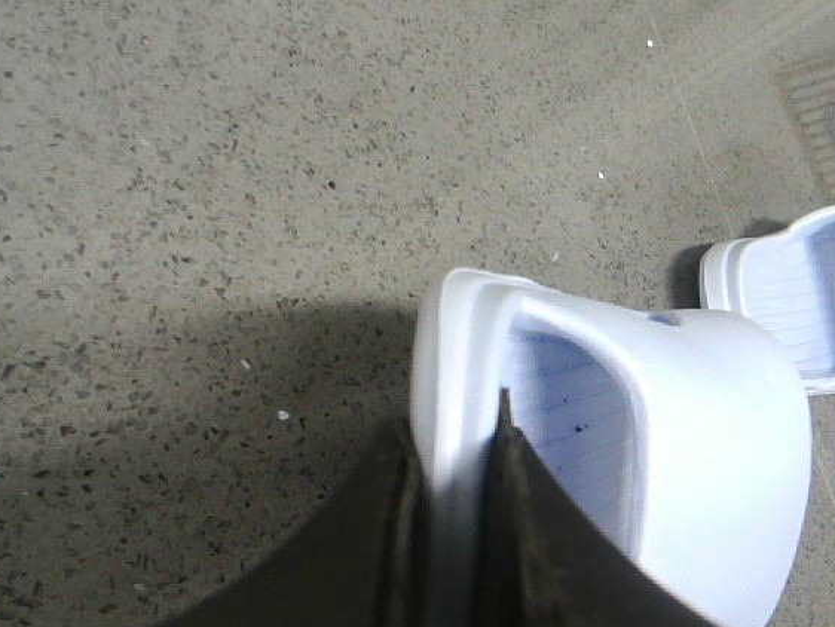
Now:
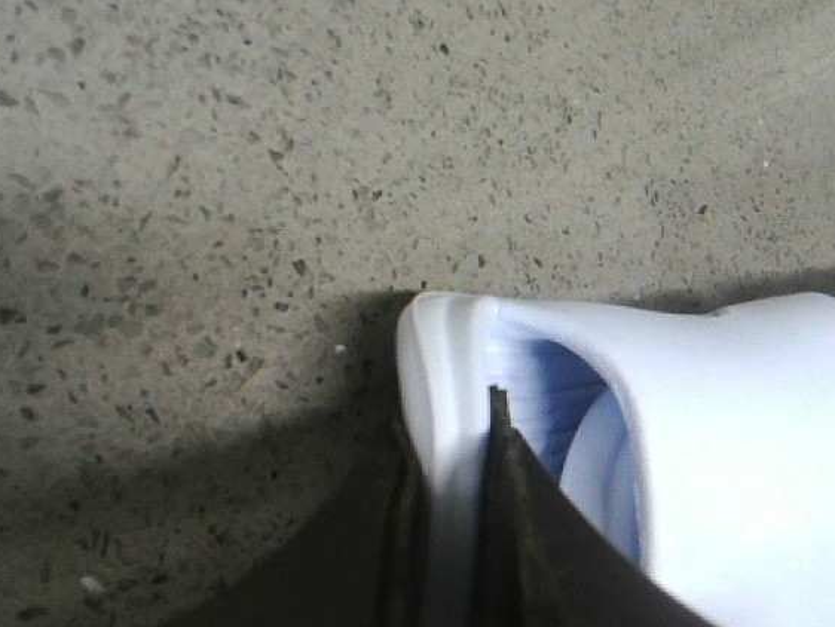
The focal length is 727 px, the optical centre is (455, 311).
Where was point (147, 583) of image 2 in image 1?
[175, 582]
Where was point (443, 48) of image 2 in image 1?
[331, 185]
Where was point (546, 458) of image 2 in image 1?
hidden
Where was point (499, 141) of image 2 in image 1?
[382, 243]
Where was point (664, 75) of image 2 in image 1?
[513, 159]
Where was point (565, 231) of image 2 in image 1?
hidden
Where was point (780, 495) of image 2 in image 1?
hidden
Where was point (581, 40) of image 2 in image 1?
[439, 150]
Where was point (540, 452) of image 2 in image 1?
hidden
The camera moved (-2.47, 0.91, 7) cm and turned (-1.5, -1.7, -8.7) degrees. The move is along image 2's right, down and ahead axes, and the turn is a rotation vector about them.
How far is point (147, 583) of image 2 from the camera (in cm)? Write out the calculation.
Same point in image 1: (175, 582)
Lens distortion: small
With the camera's turn undone = (175, 582) rotated by (1.5, 1.7, 8.7) degrees = (166, 515)
Parallax in y = 515 - 583 = -68 px
Pixels from centre = 515 - 311 = 204 px
Depth = (focal length · move down - pixels from centre · move ahead) / parallax = (727 · 0.91 - 204 · 7) / (-68) = (661.57 - 1428) / (-68) = -766.43 / (-68) = 11.3 cm
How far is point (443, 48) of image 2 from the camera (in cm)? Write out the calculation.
Same point in image 1: (331, 185)
Lens distortion: small
With the camera's turn undone = (331, 185) rotated by (1.5, 1.7, 8.7) degrees = (374, 150)
Parallax in y = 150 - 48 = 102 px
Pixels from centre = 150 - 311 = -161 px
Depth = (focal length · move down - pixels from centre · move ahead) / parallax = (727 · 0.91 - (-161) · 7) / 102 = (661.57 - (-1127)) / 102 = 1788.57 / 102 = 17.5 cm
